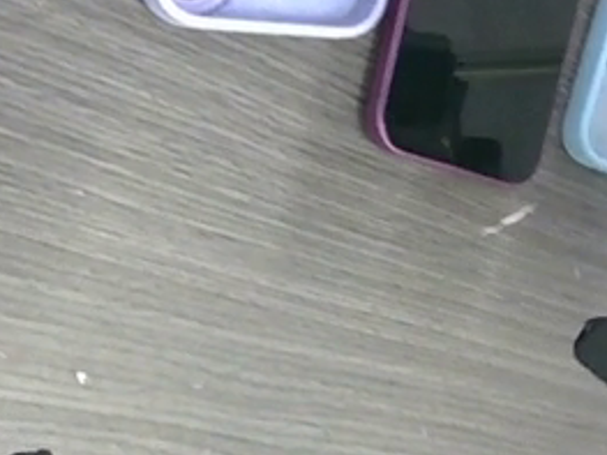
estimated depth of the point at (x=428, y=38) ... 314 mm
the point at (x=160, y=294) or the point at (x=501, y=139) nearer camera ... The point at (x=160, y=294)
the point at (x=188, y=58) depth from viewpoint ... 284 mm
